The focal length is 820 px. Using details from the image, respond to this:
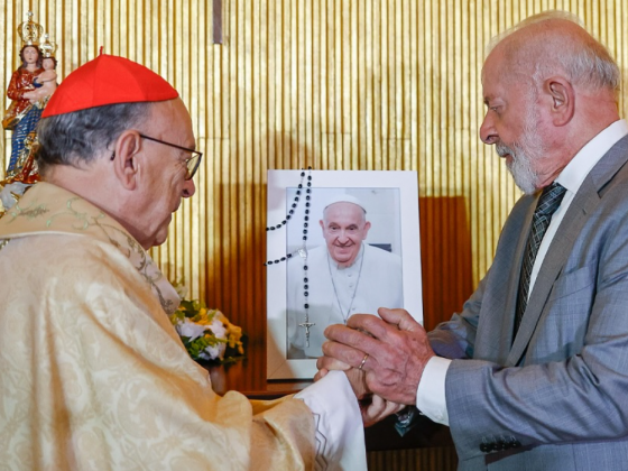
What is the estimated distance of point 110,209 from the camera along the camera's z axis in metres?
1.68

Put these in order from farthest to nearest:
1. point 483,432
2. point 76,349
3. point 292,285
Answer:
point 292,285 > point 483,432 > point 76,349

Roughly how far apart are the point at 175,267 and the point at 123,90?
57.4 inches

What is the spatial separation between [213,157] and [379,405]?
4.48ft

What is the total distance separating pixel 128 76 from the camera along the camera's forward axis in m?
1.75

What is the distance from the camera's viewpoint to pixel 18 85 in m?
2.68

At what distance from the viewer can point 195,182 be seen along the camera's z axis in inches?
123

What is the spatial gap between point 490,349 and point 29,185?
1516 mm

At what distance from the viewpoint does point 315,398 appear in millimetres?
1786

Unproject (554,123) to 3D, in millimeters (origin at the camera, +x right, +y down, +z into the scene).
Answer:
(621, -288, 2092)

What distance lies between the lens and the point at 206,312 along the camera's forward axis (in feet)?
9.24

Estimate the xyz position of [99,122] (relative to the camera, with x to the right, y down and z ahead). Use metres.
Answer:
(-0.44, -0.23, 1.68)

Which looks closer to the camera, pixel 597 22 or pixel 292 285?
pixel 292 285

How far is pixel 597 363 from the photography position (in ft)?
5.56

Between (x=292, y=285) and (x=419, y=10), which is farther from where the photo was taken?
(x=419, y=10)

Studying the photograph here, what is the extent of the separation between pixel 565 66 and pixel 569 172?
272 millimetres

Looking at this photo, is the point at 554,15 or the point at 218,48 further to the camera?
the point at 218,48

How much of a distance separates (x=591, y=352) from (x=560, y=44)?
841 mm

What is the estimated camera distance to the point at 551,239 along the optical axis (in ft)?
6.90

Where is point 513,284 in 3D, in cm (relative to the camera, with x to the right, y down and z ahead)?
(54, 13, 220)

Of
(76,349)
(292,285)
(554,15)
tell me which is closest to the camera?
(76,349)

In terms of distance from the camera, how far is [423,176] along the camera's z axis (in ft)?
10.6

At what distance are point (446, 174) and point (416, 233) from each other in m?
0.57
